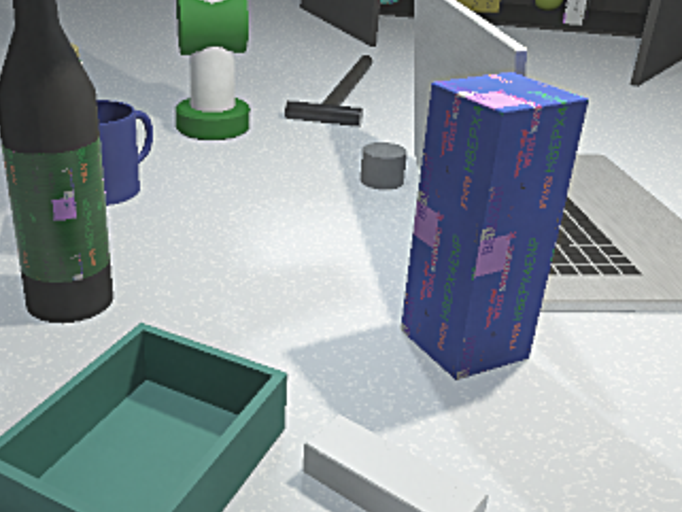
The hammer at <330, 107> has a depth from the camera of one hundred eight centimetres.
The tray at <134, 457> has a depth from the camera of forty-seven centimetres.
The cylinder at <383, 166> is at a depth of eighty-seven centimetres.
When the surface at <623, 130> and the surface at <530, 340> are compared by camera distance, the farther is the surface at <623, 130>.
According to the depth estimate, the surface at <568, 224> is eighty centimetres from the camera.
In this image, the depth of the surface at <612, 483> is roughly fifty centimetres.
